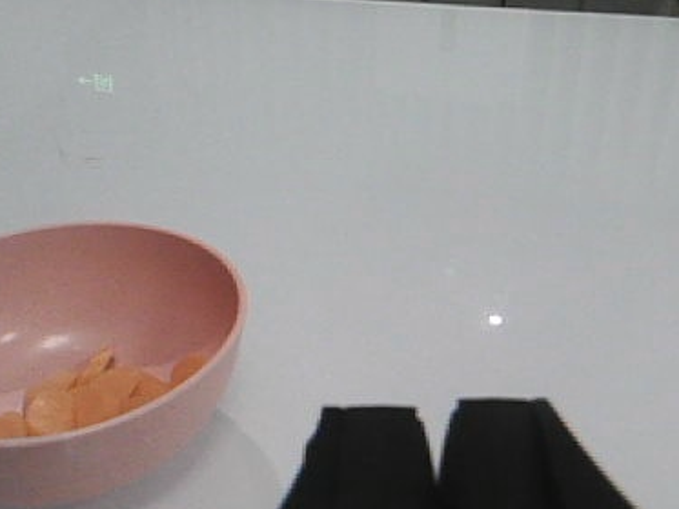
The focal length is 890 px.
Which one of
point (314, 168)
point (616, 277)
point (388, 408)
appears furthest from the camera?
point (314, 168)

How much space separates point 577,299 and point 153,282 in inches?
8.06

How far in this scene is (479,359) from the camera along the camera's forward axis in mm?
404

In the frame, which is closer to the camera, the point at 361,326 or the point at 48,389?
the point at 48,389

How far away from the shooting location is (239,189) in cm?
55.1

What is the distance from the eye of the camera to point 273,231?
506mm

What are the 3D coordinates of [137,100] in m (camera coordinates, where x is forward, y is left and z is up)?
(0.678, 0.148, 0.114)

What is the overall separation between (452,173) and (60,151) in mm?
256

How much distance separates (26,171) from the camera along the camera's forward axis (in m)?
0.578

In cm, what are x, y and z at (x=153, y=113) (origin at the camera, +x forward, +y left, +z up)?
(65.6, 13.2, 10.2)

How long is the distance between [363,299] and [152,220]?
146 millimetres

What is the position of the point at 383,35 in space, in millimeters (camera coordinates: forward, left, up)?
(800, -39, 198)

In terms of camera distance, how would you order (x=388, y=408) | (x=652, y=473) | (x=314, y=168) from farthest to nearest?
(x=314, y=168), (x=652, y=473), (x=388, y=408)

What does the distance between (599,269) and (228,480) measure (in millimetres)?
228

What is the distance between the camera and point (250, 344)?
0.417m

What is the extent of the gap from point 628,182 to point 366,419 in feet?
1.556

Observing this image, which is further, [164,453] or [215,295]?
[215,295]

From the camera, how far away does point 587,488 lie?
91 millimetres

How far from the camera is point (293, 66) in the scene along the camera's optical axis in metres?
0.736

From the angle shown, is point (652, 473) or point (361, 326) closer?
point (652, 473)

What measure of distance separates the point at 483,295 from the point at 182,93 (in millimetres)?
341

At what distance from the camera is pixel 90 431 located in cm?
28.4

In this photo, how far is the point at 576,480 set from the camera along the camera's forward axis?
93 mm
